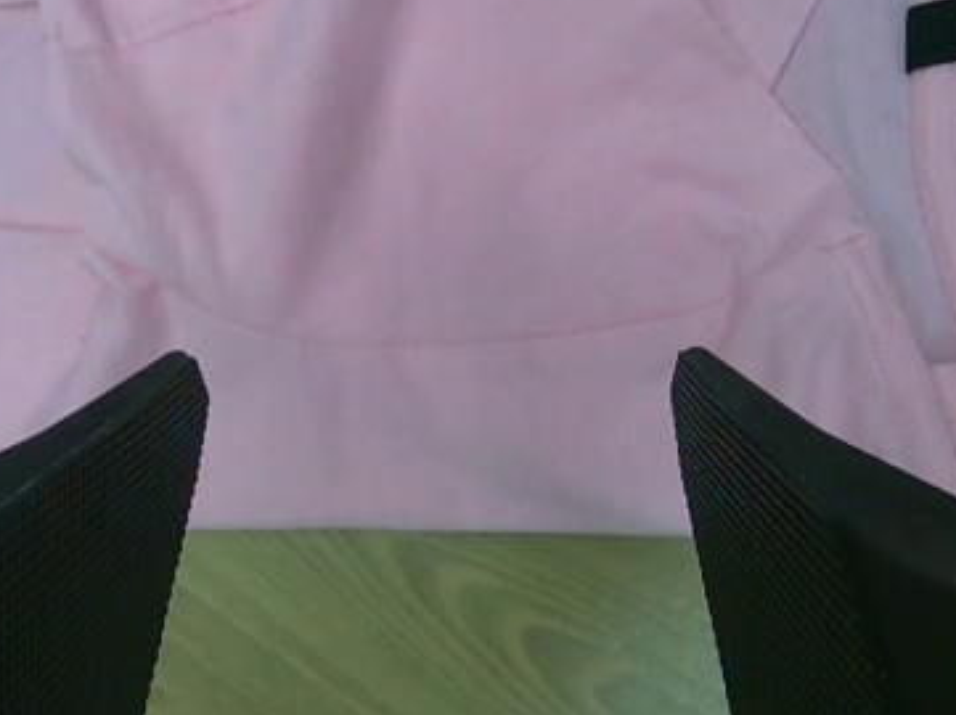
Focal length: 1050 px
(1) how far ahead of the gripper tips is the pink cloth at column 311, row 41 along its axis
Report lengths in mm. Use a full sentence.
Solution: The along-axis distance from the fingertips to the pink cloth at column 311, row 41 works out to 150 millimetres.
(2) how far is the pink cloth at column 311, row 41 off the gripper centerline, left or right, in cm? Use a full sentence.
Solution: Centering the tool tip on the pink cloth at column 311, row 41 calls for a sideways translation of 3.9 centimetres left.
